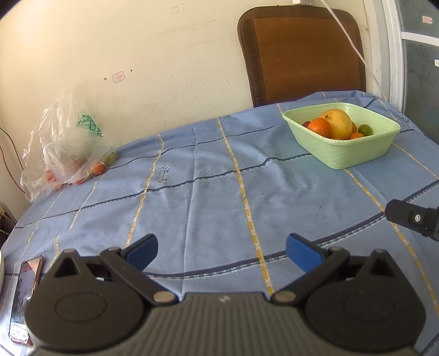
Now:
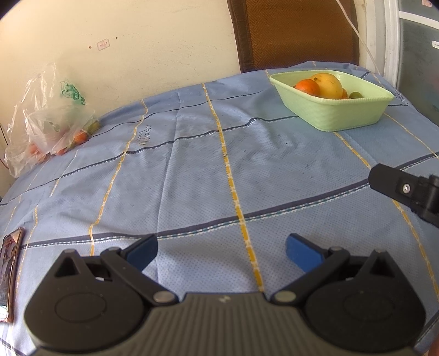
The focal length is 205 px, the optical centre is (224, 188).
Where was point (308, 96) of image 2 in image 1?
[320, 137]
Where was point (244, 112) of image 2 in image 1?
[259, 152]
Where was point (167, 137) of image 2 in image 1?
[186, 176]
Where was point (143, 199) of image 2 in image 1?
[168, 239]
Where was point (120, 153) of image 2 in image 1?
[140, 190]
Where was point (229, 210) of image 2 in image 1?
[251, 252]
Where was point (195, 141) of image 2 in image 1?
[215, 183]
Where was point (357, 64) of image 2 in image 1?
[364, 91]
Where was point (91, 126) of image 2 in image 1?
[108, 158]
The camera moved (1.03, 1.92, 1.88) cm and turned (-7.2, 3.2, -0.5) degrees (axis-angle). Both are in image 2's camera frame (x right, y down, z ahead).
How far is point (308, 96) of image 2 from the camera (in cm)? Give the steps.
Match in image 1: (320, 137)
Lens distortion: too large to triangulate
Depth ≈ 21.9 cm
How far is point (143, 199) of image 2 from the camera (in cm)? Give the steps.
Match in image 1: (168, 239)
Lens distortion: too large to triangulate
Depth ≈ 21.5 cm
